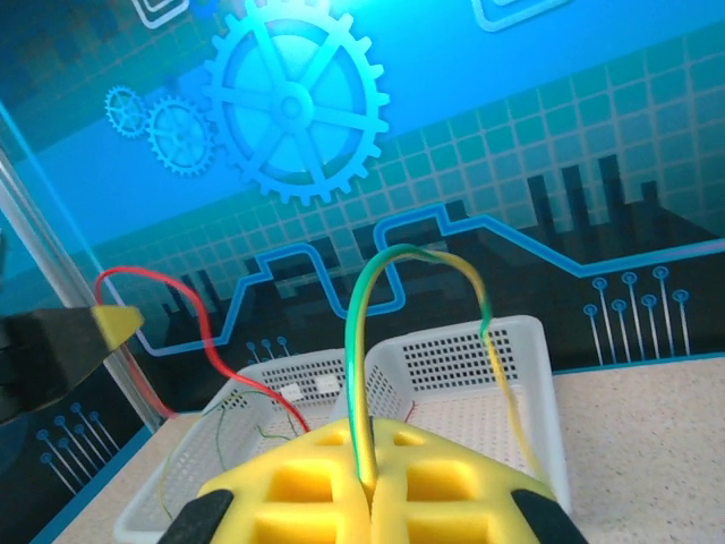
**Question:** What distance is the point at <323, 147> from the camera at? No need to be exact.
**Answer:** Relative to the camera, the point at <323, 147> sits at a depth of 65 cm.

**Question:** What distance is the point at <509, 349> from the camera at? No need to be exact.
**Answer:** Relative to the camera, the point at <509, 349> sits at a depth of 65 cm.

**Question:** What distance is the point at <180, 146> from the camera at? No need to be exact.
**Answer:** Relative to the camera, the point at <180, 146> sits at a depth of 72 cm.

